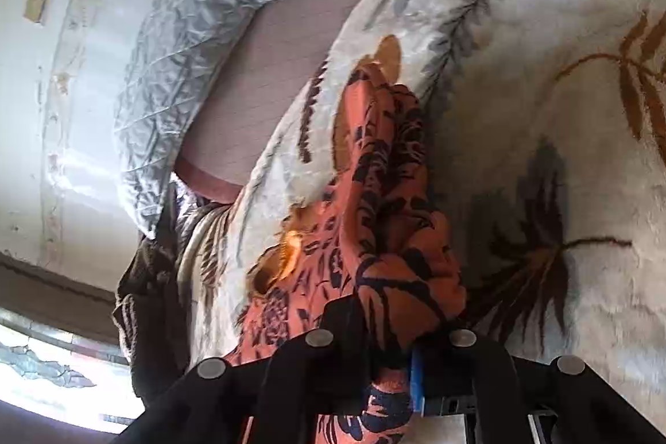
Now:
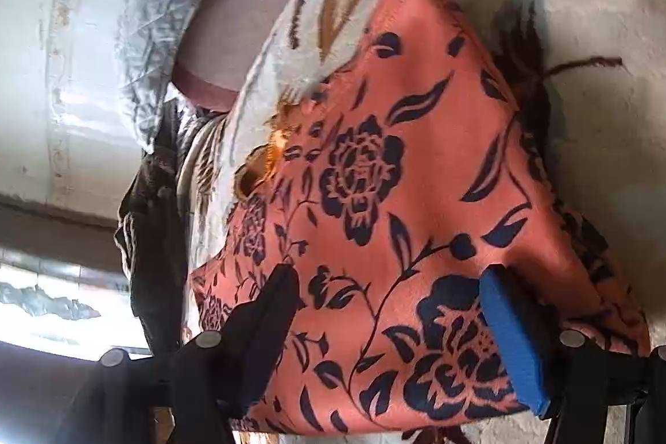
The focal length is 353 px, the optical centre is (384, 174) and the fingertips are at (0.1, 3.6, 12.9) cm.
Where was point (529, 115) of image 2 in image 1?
[549, 279]
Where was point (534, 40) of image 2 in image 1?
[556, 212]
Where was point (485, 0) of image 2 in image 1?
[510, 164]
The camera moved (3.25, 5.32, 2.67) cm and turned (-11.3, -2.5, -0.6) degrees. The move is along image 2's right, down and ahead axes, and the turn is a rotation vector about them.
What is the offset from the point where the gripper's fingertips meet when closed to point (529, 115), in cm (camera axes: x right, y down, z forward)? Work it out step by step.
In image 1: (549, 279)
Lens distortion: too large to triangulate
Depth ≈ 15.2 cm
Right of the camera ≈ 6.7 cm
Down from the camera ≈ -2.7 cm
Offset = (right, down, depth) - fingertips = (6.7, -2.7, 15.2) - (0.1, 3.6, 12.9) = (6.6, -6.3, 2.3) cm
Would closing now pinch that exact spot? no
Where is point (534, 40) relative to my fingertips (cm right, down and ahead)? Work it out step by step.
In image 1: (556, 212)
Lens distortion: too large to triangulate
Depth ≈ 15.4 cm
Right of the camera ≈ 7.4 cm
Down from the camera ≈ -6.6 cm
Offset = (right, down, depth) - fingertips = (7.4, -6.6, 15.4) - (0.1, 3.6, 12.9) = (7.3, -10.2, 2.5) cm
Would closing now pinch that exact spot? no
